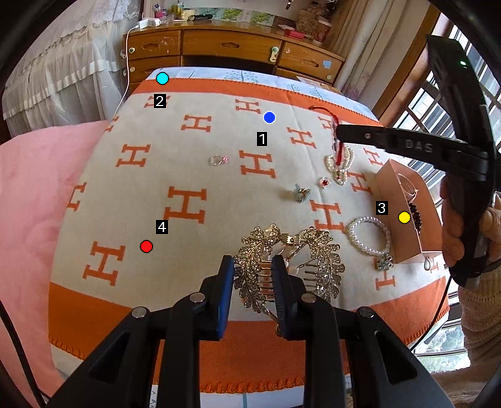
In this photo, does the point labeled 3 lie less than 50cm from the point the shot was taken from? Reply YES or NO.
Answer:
YES
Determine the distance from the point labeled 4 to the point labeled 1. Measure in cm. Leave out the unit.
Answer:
28.5
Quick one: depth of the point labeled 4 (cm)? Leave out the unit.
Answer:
17.6
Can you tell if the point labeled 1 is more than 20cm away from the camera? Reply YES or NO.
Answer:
YES
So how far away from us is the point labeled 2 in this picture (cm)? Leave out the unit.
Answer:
34.0
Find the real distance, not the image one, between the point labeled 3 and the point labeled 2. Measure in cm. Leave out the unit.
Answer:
55.8
